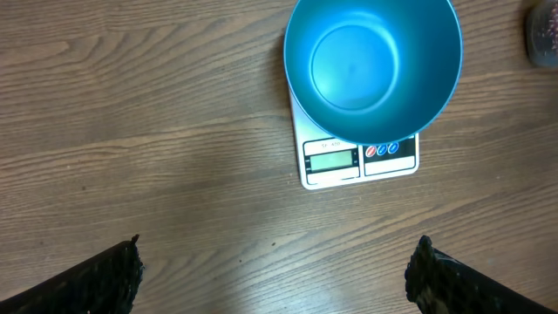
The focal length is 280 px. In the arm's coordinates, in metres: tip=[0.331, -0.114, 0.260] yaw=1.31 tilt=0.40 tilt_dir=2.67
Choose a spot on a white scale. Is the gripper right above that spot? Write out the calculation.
White scale: at (337, 162)
Going straight down, the gripper lands at: (260, 169)
Error right in the picture ≈ 0.094 m
Error up in the picture ≈ 0.011 m
Picture right, in the arm's axes = (cos(yaw), sin(yaw)) = (cos(1.31), sin(1.31)) = (0.258, 0.966)
Picture up, in the arm's axes = (-sin(yaw), cos(yaw)) = (-0.966, 0.258)
Move = error right · picture right + error up · picture up = 0.094 · (0.258, 0.966) + 0.011 · (-0.966, 0.258) = (0.014, 0.094) m
New position = tip + move = (0.331, -0.114) + (0.014, 0.094) = (0.345, -0.020) m
Distance to move = √(0.014² + 0.094²) = 0.095 m
Lined up (within 0.02 m)? 0.095 ≥ 0.02, so no
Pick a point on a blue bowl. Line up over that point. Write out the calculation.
Blue bowl: at (372, 52)
Going straight down, the gripper lands at: (260, 169)
Error right in the picture ≈ 0.126 m
Error up in the picture ≈ 0.138 m
Picture right, in the arm's axes = (cos(yaw), sin(yaw)) = (cos(1.31), sin(1.31)) = (0.258, 0.966)
Picture up, in the arm's axes = (-sin(yaw), cos(yaw)) = (-0.966, 0.258)
Move = error right · picture right + error up · picture up = 0.126 · (0.258, 0.966) + 0.138 · (-0.966, 0.258) = (-0.101, 0.157) m
New position = tip + move = (0.331, -0.114) + (-0.101, 0.157) = (0.230, 0.043) m
Distance to move = √((-0.101)² + 0.157²) = 0.187 m
Lined up already (within 0.02 m)? 0.187 ≥ 0.02, so no
